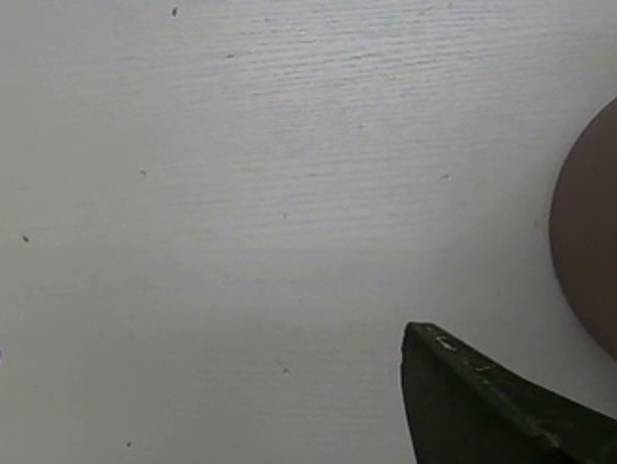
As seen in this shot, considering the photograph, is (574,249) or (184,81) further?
(184,81)

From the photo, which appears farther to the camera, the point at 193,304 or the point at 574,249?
the point at 193,304

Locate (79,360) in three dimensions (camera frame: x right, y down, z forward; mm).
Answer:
(-119, 67, 370)

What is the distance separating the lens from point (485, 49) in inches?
14.66

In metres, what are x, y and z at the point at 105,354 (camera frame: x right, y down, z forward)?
(-0.105, 0.064, 0.370)

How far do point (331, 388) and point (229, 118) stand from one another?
0.475 ft

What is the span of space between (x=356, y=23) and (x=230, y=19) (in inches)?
2.48

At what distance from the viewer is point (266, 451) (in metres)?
0.37

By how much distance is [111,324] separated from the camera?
0.37 metres

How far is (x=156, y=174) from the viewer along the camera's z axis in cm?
37.3

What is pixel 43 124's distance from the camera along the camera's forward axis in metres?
0.37

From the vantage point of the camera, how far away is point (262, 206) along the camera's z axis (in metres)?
0.37

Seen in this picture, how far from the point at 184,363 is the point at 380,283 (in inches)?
4.21

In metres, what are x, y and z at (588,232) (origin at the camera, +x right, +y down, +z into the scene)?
(0.115, 0.001, 0.321)

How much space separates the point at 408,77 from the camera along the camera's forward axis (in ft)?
1.22

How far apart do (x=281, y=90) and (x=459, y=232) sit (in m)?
0.11

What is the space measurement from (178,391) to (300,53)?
0.18 metres

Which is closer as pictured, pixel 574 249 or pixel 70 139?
pixel 574 249

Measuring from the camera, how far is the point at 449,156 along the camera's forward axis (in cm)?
37.1

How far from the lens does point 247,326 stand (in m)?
0.37

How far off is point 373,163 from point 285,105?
0.05 meters
